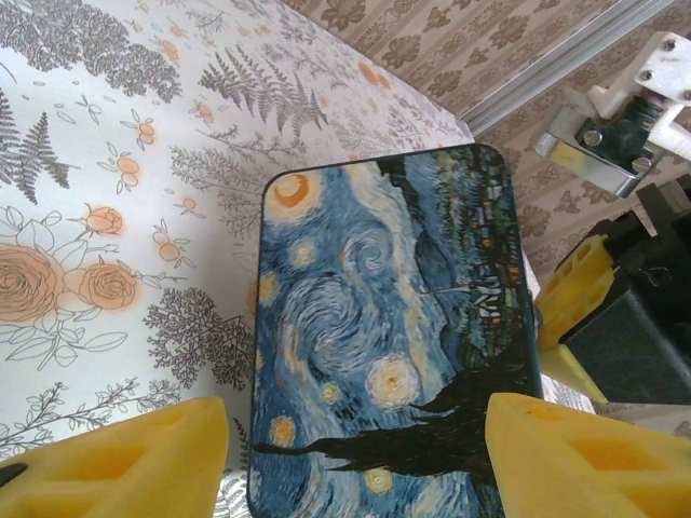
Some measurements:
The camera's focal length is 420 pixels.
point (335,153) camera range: 451 mm
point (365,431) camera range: 179 mm
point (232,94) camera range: 370 mm
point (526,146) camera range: 873 mm
